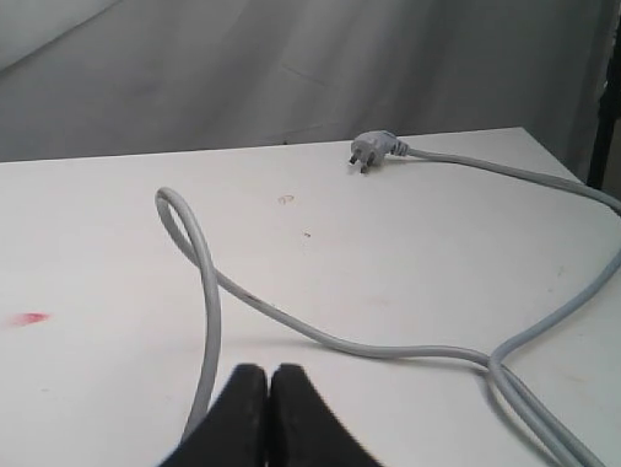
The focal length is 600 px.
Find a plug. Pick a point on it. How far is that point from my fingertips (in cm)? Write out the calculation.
Where the fingertips would meet: at (267, 438), depth ~ 12.0 cm
Plug: at (372, 150), depth ~ 60.5 cm
Ahead = object depth - fingertip depth = 60.5 - 12.0 = 48.5 cm
Right of the fingertips ~ 11.1 cm
Down from the fingertips ~ -15.1 cm
Distance = sqrt(ahead**2 + right**2 + down**2) = sqrt(48.5**2 + 11.1**2 + (-15.1)**2) = 52.0 cm
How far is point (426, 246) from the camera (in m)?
0.497
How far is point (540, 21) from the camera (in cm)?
89.8
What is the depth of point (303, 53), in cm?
92.0
